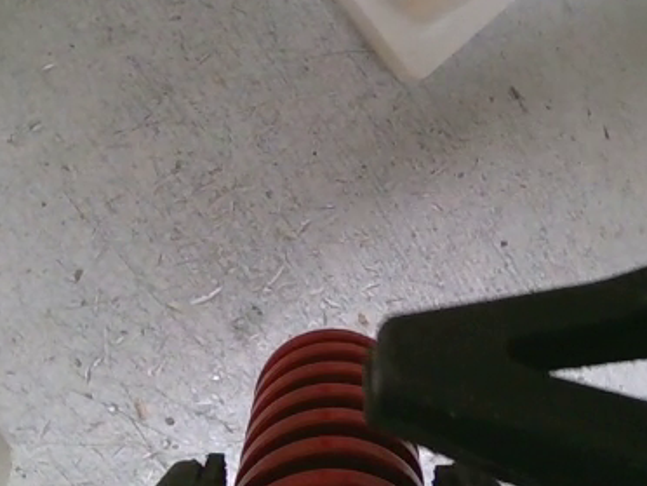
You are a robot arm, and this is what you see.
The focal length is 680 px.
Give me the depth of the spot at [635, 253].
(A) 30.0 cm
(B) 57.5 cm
(A) 30.0 cm
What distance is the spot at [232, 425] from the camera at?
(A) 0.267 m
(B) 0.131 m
(A) 0.267 m
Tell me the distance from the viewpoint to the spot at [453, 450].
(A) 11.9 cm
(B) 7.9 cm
(B) 7.9 cm
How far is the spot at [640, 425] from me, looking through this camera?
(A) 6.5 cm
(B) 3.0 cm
(A) 6.5 cm
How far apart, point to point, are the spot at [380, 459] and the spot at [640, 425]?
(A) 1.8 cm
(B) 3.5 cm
(B) 3.5 cm
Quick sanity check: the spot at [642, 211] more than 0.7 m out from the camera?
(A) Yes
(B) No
(B) No
